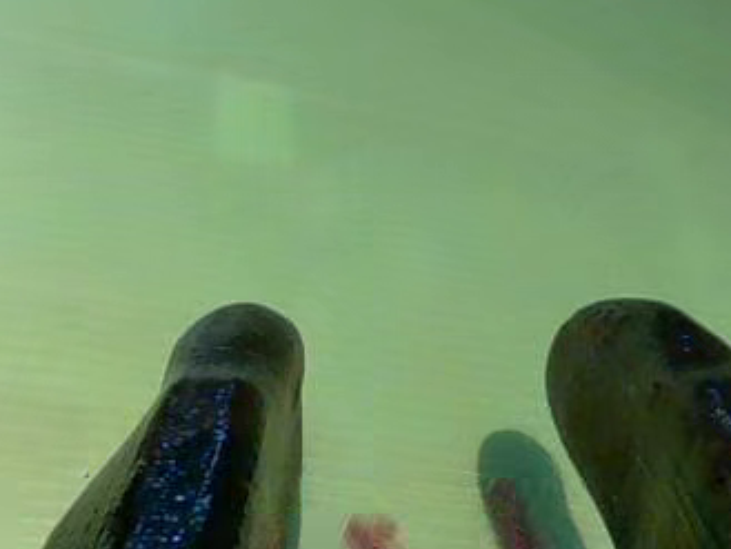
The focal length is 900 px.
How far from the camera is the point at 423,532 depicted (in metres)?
0.13

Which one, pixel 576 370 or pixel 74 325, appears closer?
pixel 576 370

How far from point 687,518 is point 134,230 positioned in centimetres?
10.8

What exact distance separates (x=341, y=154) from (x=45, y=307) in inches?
2.57

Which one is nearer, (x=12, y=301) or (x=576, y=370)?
(x=576, y=370)

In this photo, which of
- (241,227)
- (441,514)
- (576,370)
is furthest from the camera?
(241,227)

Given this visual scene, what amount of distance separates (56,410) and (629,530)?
0.08m

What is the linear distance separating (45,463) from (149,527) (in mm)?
69

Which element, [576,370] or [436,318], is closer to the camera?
[576,370]

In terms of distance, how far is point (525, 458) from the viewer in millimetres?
139

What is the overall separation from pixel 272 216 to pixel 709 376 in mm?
99

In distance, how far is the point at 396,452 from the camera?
0.439 feet

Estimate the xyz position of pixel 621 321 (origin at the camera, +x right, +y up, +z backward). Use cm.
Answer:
(2.7, -0.5, -9.5)

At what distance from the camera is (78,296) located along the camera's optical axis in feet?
0.47

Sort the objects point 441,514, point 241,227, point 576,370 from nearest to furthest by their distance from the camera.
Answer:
1. point 576,370
2. point 441,514
3. point 241,227

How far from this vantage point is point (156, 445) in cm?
6.9

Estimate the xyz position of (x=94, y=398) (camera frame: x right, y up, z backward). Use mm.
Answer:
(-40, -18, -132)

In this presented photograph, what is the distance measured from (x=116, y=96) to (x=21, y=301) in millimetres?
52

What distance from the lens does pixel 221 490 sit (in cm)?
6.6

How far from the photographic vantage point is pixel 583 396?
0.321 ft

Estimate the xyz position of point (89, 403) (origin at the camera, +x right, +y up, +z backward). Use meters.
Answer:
(-0.040, -0.019, -0.131)

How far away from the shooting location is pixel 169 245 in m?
0.15

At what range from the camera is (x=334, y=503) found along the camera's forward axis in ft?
0.42
